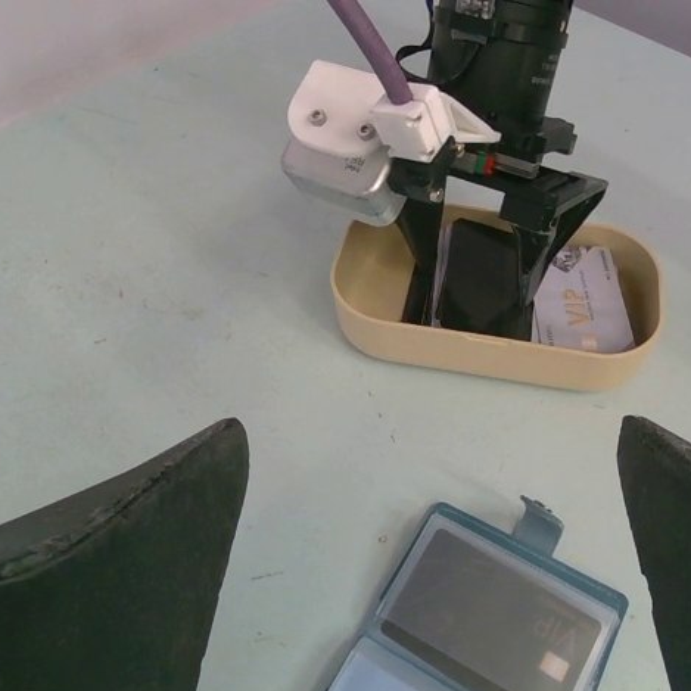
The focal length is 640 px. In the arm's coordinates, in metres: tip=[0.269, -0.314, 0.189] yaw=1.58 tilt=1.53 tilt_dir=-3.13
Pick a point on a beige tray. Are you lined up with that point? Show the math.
Beige tray: pixel (373, 264)
Spot straight below the gripper: (423, 621)
Error right in the picture ≈ -0.036 m
Error up in the picture ≈ 0.222 m
Picture right, in the arm's axes = (cos(yaw), sin(yaw)) = (cos(1.58), sin(1.58)) = (-0.009, 1.000)
Picture up, in the arm's axes = (-sin(yaw), cos(yaw)) = (-1.000, -0.009)
Move = error right × picture right + error up × picture up = -0.036 × (-0.009, 1.000) + 0.222 × (-1.000, -0.009) = (-0.222, -0.038) m
New position = tip + move = (0.269, -0.314) + (-0.222, -0.038) = (0.047, -0.352) m
Length of the move = √((-0.222)² + (-0.038)²) = 0.225 m
Lined up (within 0.02 m)? 0.225 ≥ 0.02, so no
